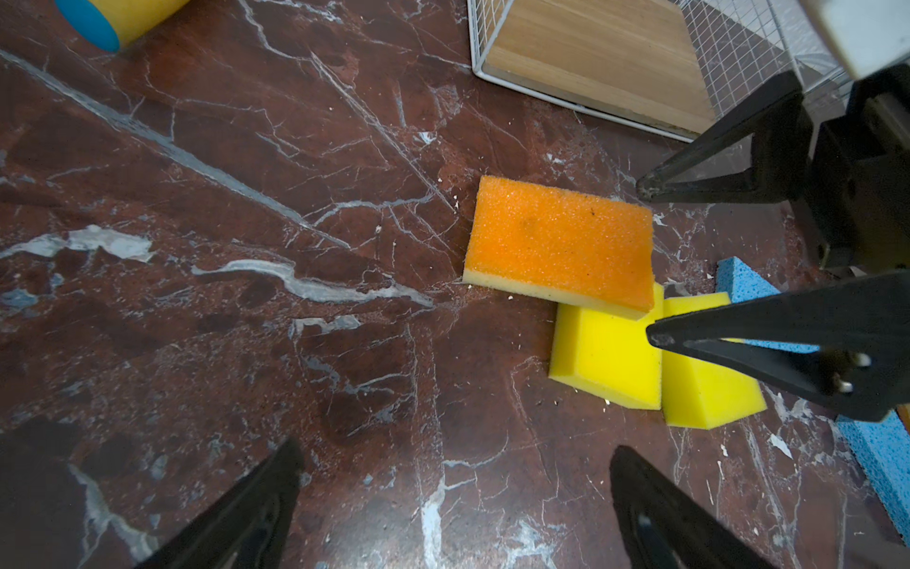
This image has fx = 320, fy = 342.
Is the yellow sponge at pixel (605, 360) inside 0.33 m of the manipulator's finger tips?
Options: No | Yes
Yes
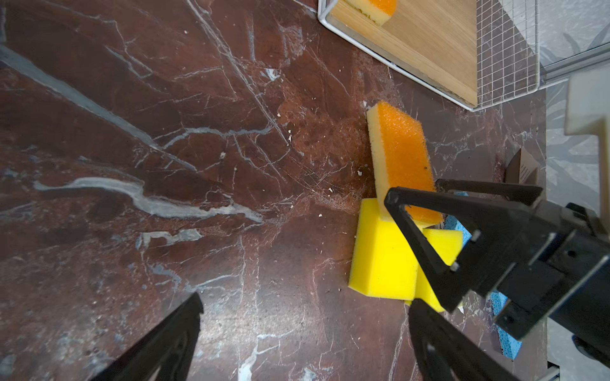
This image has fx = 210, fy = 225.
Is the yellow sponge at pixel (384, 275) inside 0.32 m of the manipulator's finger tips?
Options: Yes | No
Yes
